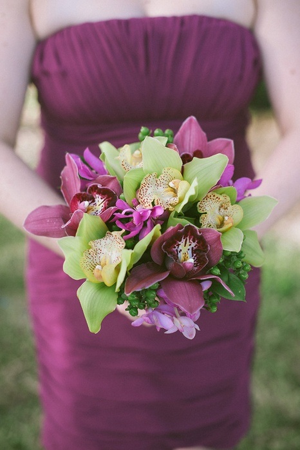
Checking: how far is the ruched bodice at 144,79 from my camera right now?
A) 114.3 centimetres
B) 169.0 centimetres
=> A)
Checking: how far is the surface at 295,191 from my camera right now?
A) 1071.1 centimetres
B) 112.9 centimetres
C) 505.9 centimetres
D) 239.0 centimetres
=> B)
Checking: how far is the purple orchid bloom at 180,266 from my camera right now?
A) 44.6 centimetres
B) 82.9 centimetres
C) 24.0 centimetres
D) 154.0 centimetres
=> B)
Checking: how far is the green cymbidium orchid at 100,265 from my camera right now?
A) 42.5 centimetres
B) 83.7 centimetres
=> B)
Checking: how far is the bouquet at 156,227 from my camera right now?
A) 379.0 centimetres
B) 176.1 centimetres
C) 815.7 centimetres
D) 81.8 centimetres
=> D)
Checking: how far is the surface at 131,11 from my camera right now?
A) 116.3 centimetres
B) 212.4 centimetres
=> A)
